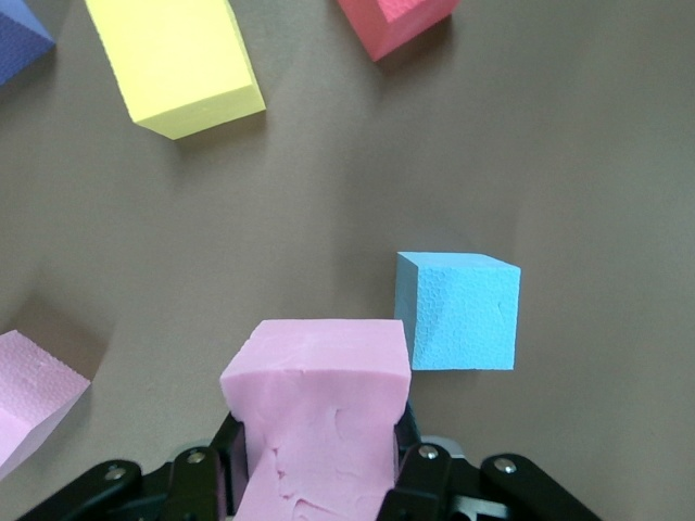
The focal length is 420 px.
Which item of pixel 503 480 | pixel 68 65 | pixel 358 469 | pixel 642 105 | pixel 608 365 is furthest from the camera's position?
pixel 608 365

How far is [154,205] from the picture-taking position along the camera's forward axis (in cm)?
26.9

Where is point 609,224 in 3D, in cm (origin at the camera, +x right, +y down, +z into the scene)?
(18.3, -2.7, 29.3)

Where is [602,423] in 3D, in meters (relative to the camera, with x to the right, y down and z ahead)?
(0.191, 0.122, 0.315)

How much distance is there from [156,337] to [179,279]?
43mm

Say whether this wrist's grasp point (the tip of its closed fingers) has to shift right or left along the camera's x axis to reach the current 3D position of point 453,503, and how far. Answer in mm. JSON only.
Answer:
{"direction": "right", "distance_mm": 36}

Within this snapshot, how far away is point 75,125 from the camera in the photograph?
25.8 centimetres

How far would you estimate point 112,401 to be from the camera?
11.25 inches

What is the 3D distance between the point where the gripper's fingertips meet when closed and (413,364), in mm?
83

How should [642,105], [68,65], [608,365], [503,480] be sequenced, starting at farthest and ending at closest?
1. [608,365]
2. [642,105]
3. [68,65]
4. [503,480]

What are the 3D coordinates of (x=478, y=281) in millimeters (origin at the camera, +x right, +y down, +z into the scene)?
(70, 10, 229)

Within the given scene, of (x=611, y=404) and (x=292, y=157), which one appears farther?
(x=611, y=404)

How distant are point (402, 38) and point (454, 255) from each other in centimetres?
13.8

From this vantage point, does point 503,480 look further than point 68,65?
No

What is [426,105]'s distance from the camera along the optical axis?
272 mm

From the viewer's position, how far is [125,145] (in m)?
0.262

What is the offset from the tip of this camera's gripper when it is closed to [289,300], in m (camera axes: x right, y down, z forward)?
(-0.030, -0.034, 0.121)

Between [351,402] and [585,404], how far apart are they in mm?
263

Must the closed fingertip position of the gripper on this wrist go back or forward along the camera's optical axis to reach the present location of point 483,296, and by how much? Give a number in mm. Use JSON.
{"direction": "forward", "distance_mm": 67}

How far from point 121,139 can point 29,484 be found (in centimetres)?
24.7

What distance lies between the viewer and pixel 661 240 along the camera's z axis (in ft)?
0.977

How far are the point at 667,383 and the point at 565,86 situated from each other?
0.766 feet

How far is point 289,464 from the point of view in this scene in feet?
0.429

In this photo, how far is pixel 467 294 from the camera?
0.754 ft

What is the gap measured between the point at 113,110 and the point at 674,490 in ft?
1.614

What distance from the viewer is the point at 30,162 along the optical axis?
26.0cm
